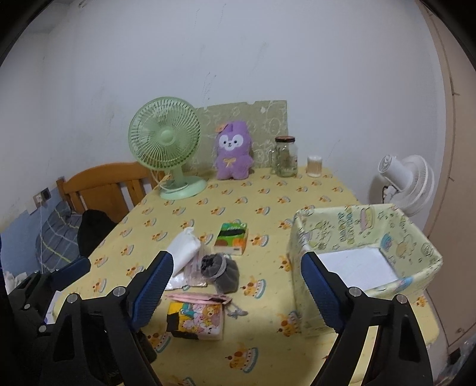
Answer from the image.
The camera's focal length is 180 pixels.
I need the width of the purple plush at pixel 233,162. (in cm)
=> 11.8
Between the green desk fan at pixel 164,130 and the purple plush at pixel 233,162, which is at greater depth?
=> purple plush
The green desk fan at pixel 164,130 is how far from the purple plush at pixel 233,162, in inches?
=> 10.9
